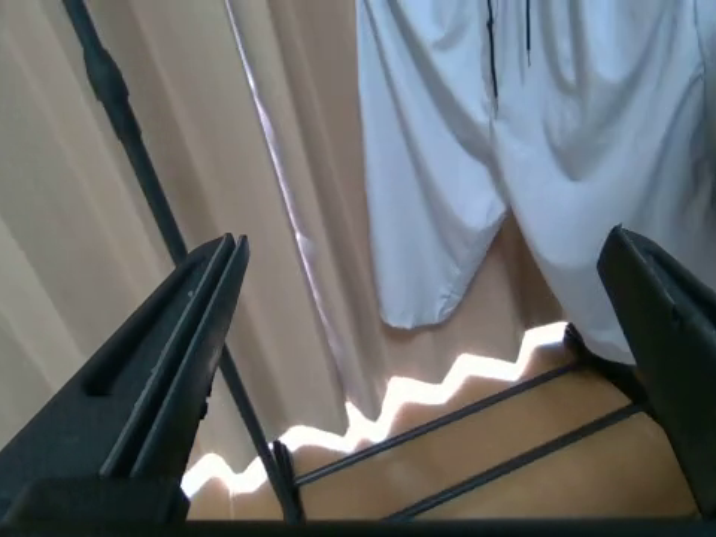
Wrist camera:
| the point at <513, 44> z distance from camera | 62.5 centimetres |
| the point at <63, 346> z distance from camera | 82.0 centimetres |
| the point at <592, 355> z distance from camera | 106.9 centimetres |
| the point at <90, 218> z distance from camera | 74.9 centimetres |
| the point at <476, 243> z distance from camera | 82.0 centimetres |
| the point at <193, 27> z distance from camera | 66.7 centimetres |
